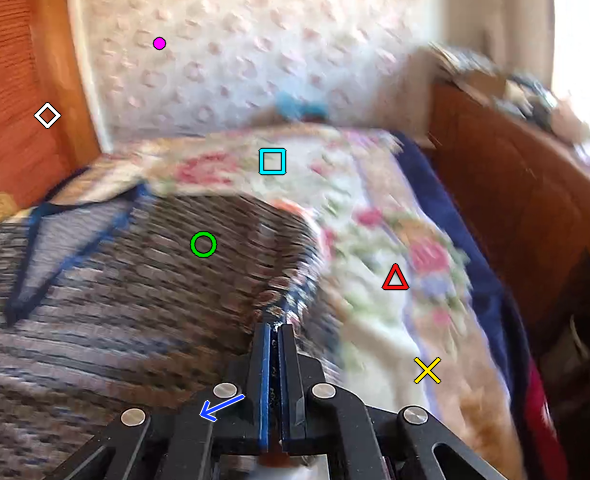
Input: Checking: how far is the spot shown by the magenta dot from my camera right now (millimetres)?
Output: 1491 mm
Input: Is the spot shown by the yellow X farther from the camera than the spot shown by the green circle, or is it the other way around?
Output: the spot shown by the yellow X
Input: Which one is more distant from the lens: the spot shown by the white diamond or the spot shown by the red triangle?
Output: the spot shown by the white diamond
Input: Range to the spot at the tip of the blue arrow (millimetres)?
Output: 64 mm
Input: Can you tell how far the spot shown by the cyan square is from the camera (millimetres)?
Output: 1052 mm
